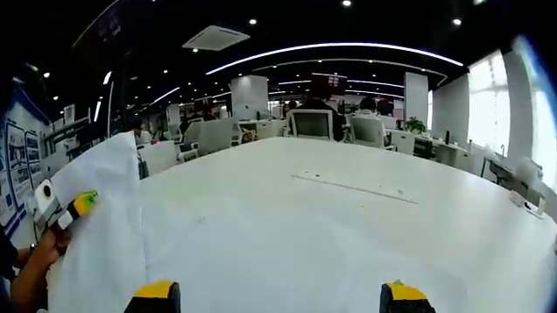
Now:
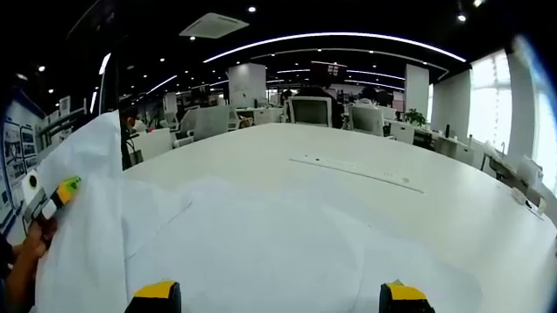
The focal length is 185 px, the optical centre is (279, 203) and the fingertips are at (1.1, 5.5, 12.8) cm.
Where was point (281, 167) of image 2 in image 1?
[283, 183]
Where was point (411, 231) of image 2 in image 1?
[403, 242]
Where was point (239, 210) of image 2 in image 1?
[246, 225]
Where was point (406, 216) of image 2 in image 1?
[400, 227]
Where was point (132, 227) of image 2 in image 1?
[148, 240]
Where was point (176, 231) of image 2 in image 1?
[188, 243]
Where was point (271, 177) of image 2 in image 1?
[274, 194]
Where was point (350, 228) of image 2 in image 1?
[347, 240]
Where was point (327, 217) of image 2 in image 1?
[325, 231]
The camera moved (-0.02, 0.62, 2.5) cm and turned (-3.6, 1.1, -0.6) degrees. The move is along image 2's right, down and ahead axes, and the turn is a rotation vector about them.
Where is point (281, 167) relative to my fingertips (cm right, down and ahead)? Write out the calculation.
Match in image 1: (283, 183)
Lens distortion: small
Corrected for the turn = (283, 183) rotated by (3.6, -1.1, 0.6) degrees = (280, 171)
Parallax in y = 171 - 167 = 4 px, too small to triangulate
Depth by eye: about 35.7 cm
Right of the camera: about 0.3 cm
Down from the camera: about -7.1 cm
From the fingertips = (right, down, depth) - fingertips = (0.3, -7.1, 35.7) - (1.1, 5.5, 12.8) = (-0.8, -12.6, 22.9) cm
Between the fingers? no
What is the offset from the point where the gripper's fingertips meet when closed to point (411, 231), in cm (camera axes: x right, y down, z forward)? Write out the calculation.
Match in image 1: (403, 242)
Lens distortion: too large to triangulate
Depth by eye: about 17.9 cm
Right of the camera: about 15.8 cm
Down from the camera: about 3.4 cm
From the fingertips = (right, down, depth) - fingertips = (15.8, 3.4, 17.9) - (1.1, 5.5, 12.8) = (14.7, -2.1, 5.1) cm
Between the fingers? no
